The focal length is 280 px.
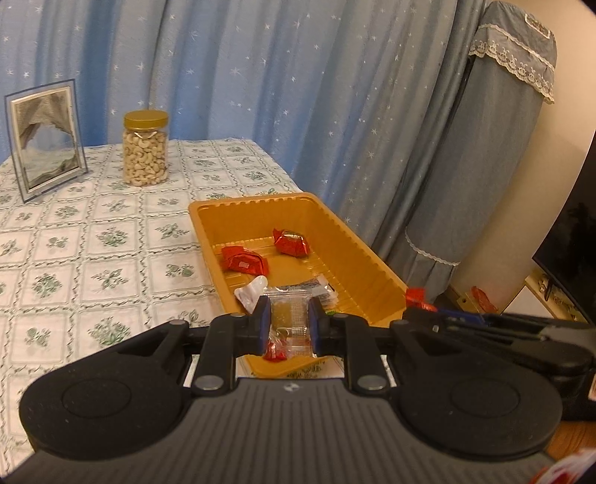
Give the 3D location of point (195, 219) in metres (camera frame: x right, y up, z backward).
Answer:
(-0.125, 0.021, -0.349)

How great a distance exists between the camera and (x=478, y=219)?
1.090 m

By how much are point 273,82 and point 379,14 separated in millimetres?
489

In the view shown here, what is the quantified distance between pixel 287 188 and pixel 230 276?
0.928 ft

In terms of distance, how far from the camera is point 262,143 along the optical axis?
37.81 inches

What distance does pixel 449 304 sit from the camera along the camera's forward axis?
57.95 inches

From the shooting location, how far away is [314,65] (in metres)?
0.839

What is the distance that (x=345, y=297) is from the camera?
37.9cm

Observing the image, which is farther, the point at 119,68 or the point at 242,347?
the point at 119,68

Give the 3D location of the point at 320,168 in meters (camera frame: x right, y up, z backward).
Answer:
(0.115, 0.256, -1.032)

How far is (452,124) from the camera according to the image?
1.018m

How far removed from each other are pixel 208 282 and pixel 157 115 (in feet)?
1.155

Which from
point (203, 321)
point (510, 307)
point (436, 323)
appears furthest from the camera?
point (510, 307)

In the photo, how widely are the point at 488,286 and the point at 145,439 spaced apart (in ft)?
5.596

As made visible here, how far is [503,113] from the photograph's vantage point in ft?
2.679

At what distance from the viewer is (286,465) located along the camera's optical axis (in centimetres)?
3.6

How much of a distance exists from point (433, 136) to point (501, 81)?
44.4 centimetres

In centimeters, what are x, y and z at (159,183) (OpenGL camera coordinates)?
(-26.4, 10.5, -51.4)

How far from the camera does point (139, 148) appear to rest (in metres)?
0.455

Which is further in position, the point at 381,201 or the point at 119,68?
the point at 381,201

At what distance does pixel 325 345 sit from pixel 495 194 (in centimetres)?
132.3

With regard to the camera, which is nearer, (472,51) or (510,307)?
(472,51)

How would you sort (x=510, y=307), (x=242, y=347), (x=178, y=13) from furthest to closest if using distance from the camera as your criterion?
(x=510, y=307) → (x=178, y=13) → (x=242, y=347)
